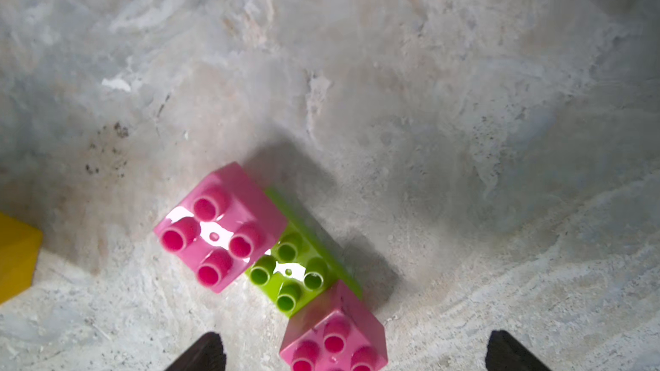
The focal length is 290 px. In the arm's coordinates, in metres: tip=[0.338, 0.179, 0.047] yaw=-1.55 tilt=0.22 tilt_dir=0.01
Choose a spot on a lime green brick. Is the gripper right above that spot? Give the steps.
Lime green brick: pixel (299, 269)
Where the gripper would land: (352, 316)
Offset right in the image ≈ -0.023 m
Offset up in the image ≈ 0.009 m
Image right, in the arm's axes = (cos(yaw), sin(yaw)) = (cos(-1.55), sin(-1.55)) = (0.021, -1.000)
Image up, in the arm's axes = (-sin(yaw), cos(yaw)) = (1.000, 0.021)
Move = offset right · image right + offset up · image up = -0.023 · (0.021, -1.000) + 0.009 · (1.000, 0.021) = (0.009, 0.023) m
New position = tip + move = (0.338, 0.179) + (0.009, 0.023) = (0.347, 0.202) m
Length of the move = √(0.009² + 0.023²) = 0.025 m
Lined up (within 0.02 m)? 0.025 ≥ 0.02, so no
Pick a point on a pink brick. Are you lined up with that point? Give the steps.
Pink brick: pixel (225, 223)
Where the gripper would land: (352, 316)
Offset right in the image ≈ -0.044 m
Offset up in the image ≈ 0.035 m
Image right, in the arm's axes = (cos(yaw), sin(yaw)) = (cos(-1.55), sin(-1.55)) = (0.021, -1.000)
Image up, in the arm's axes = (-sin(yaw), cos(yaw)) = (1.000, 0.021)
Move = offset right · image right + offset up · image up = -0.044 · (0.021, -1.000) + 0.035 · (1.000, 0.021) = (0.034, 0.045) m
New position = tip + move = (0.338, 0.179) + (0.034, 0.045) = (0.372, 0.224) m
Length of the move = √(0.034² + 0.045²) = 0.056 m
Lined up (within 0.02 m)? 0.056 ≥ 0.02, so no
